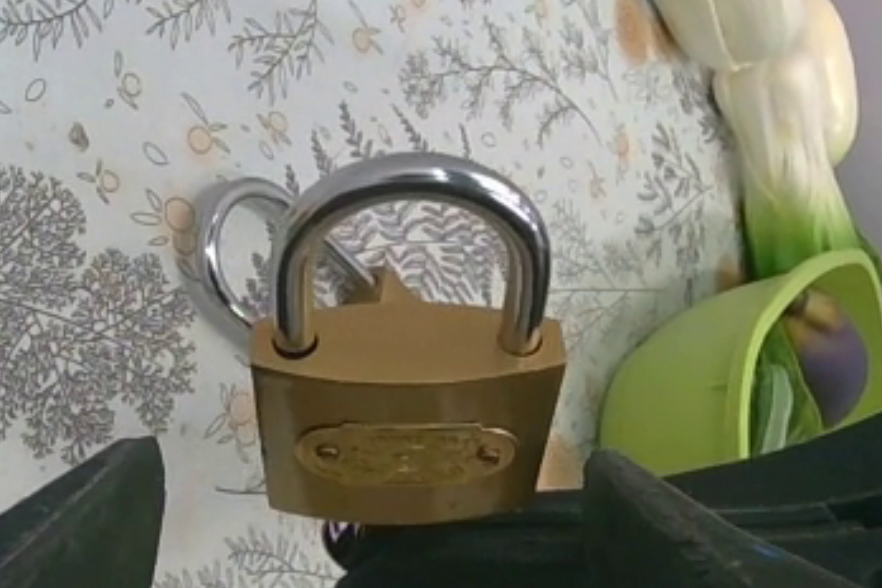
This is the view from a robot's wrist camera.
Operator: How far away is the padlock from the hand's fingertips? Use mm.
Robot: I estimate 20 mm.
